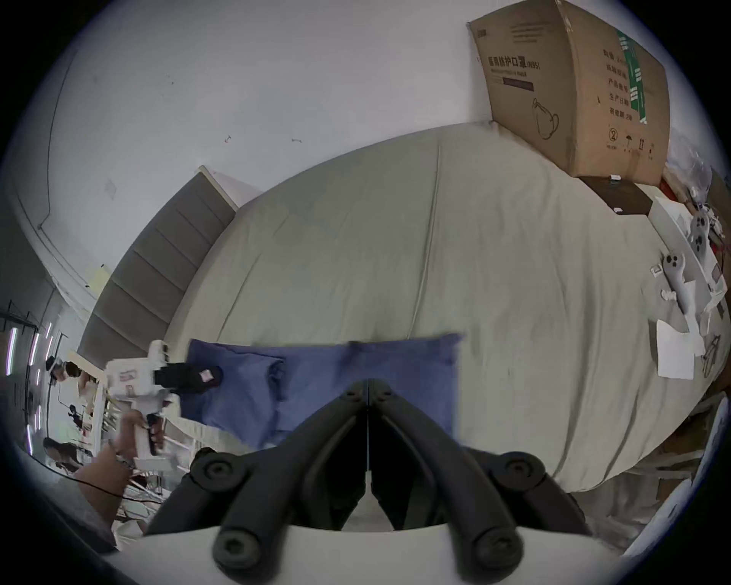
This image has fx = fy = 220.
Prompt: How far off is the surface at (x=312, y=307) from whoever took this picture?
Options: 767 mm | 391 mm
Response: 391 mm

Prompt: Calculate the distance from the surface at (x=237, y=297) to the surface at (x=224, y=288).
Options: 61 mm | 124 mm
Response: 124 mm

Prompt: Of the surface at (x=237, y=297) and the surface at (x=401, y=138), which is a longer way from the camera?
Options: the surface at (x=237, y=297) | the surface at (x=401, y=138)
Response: the surface at (x=401, y=138)

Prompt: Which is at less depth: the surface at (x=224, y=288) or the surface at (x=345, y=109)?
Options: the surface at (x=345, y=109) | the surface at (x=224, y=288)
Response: the surface at (x=224, y=288)

